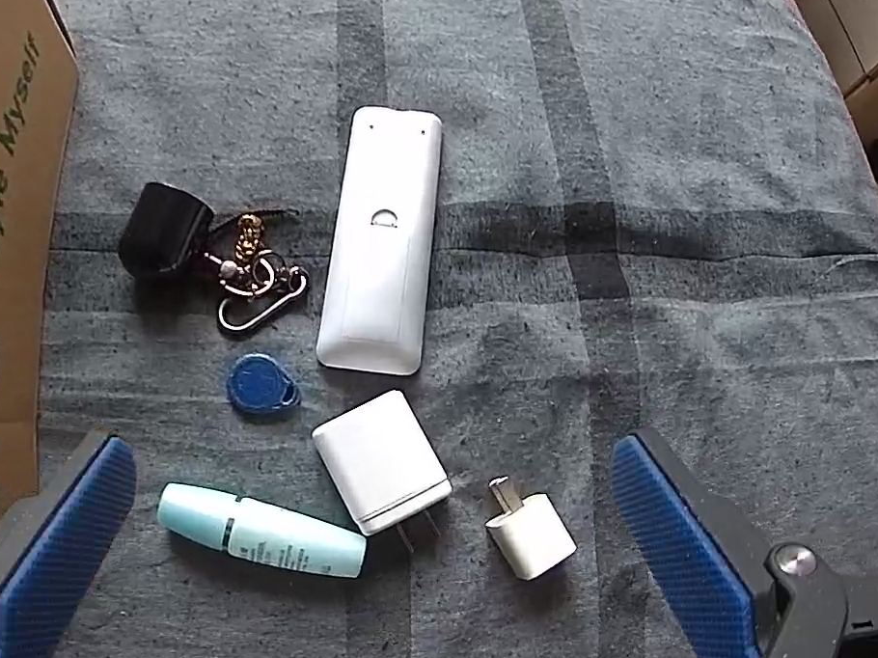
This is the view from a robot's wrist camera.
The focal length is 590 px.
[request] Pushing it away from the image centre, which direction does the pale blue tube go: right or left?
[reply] Left
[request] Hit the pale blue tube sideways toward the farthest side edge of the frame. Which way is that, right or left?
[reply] Right
